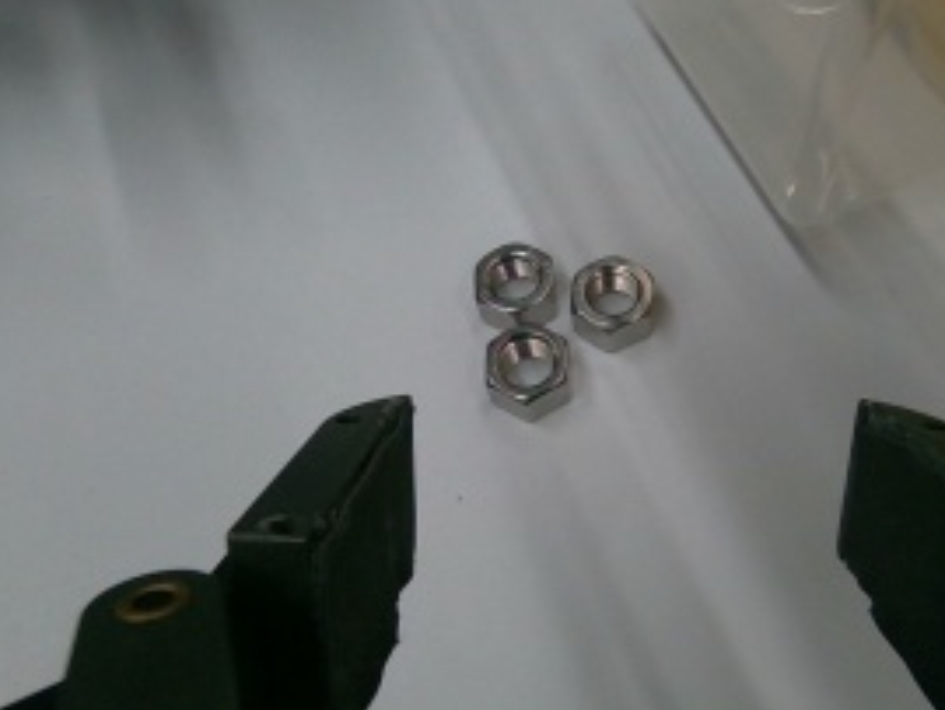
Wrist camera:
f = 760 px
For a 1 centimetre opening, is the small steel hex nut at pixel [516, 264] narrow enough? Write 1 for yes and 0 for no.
0
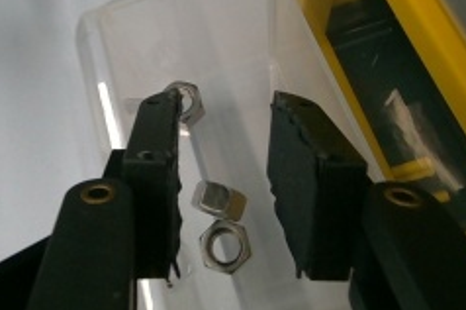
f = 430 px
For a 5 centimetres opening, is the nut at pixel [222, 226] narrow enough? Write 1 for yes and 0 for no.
1
